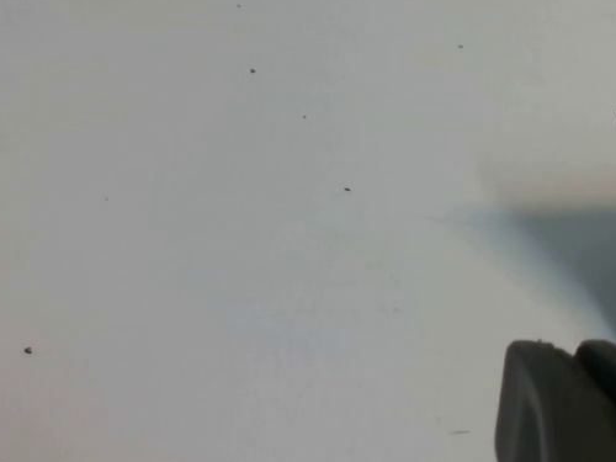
- Could you estimate how far the point at (88, 72) is from the camera, in cm? Answer in JSON.
- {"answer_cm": 45.9}
- Could you estimate how far the point at (615, 279) is from the camera, in cm? Answer in JSON.
- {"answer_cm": 34.7}
- Could you estimate how far the point at (393, 434) is from the camera, in cm? Answer in JSON.
- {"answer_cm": 28.2}
- Could you estimate how far the point at (504, 267) is from the camera, in cm? Answer in JSON.
- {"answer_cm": 35.0}
- Could you estimate how far the point at (482, 324) is from the camera, in cm? Answer in JSON.
- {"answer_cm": 32.4}
- Could you estimate how far the point at (479, 362) is from the camera, in cm? Answer in JSON.
- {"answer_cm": 30.9}
- Tell me the distance from the camera to the point at (377, 52). Answer in cm. Answer in JSON.
- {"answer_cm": 49.0}
- What's the length of the vector from the point at (615, 279) to the point at (377, 52), in cm? Answer in JSON.
- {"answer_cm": 22.1}
